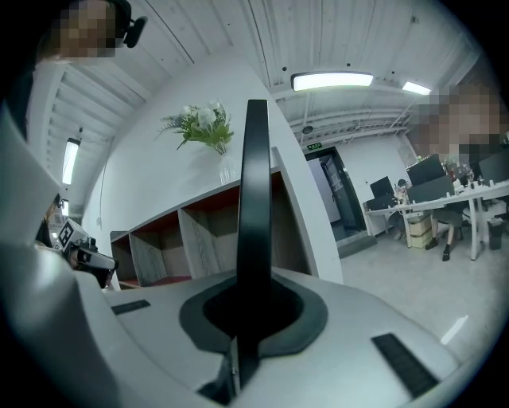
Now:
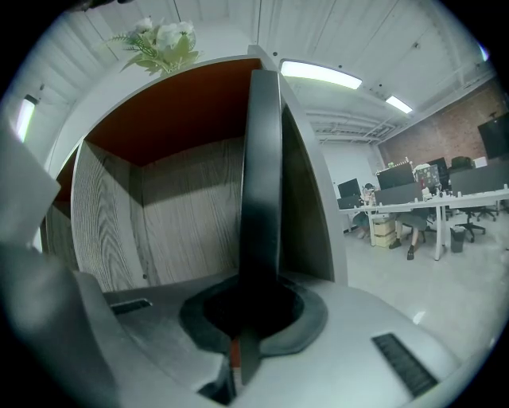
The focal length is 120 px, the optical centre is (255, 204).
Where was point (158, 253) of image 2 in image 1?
[228, 263]
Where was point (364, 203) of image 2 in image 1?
[398, 202]
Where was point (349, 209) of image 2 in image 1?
[384, 210]
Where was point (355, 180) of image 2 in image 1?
[386, 178]
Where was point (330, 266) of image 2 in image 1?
[309, 268]
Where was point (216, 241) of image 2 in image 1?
hidden
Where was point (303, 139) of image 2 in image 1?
[298, 225]
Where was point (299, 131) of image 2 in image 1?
[296, 221]
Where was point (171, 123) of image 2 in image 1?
[234, 196]
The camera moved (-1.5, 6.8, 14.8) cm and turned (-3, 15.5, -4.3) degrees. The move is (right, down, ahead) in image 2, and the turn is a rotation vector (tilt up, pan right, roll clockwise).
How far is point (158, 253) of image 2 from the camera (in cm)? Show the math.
Same point in image 1: (228, 263)
Lens distortion: too large to triangulate
Estimated depth ≈ 17.4 cm
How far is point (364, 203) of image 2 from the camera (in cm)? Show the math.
Same point in image 1: (398, 202)
Lens distortion: too large to triangulate
Estimated depth ≈ 187.4 cm
